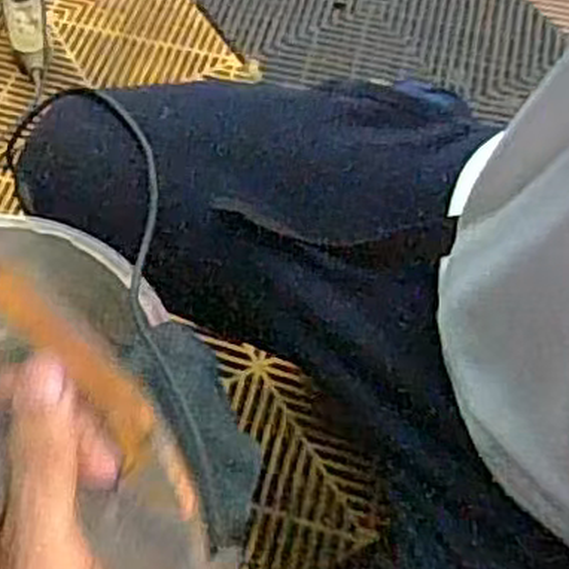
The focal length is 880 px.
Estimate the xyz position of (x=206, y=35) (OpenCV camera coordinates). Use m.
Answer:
(-0.106, -0.345, 1.187)

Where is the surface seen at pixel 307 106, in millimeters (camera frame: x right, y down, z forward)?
(17, -132, 651)

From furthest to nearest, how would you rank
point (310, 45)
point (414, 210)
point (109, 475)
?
point (310, 45) > point (414, 210) > point (109, 475)

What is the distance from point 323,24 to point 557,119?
0.815 metres

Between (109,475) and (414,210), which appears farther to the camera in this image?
(414,210)

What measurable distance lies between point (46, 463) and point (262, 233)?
0.364 m

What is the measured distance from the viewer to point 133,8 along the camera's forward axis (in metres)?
1.205

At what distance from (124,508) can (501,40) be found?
1.023 metres

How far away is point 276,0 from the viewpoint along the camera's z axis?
1.214 meters

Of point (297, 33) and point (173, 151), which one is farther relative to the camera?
point (297, 33)

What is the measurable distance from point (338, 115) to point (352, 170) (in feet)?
0.147

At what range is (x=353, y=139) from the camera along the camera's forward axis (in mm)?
637

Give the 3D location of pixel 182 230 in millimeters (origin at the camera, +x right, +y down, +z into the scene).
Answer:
(-72, -39, 623)

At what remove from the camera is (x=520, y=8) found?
123.3 centimetres

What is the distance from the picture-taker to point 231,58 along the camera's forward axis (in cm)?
116.3

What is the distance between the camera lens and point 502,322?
0.445 metres

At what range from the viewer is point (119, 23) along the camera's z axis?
3.890 feet

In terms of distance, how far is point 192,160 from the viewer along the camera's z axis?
63.4 cm

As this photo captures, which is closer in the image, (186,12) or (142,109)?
(142,109)

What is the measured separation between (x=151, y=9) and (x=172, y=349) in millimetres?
762

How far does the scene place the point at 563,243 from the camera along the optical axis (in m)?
0.379

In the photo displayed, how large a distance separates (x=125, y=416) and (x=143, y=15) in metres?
0.944

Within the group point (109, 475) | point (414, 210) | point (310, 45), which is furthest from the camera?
point (310, 45)
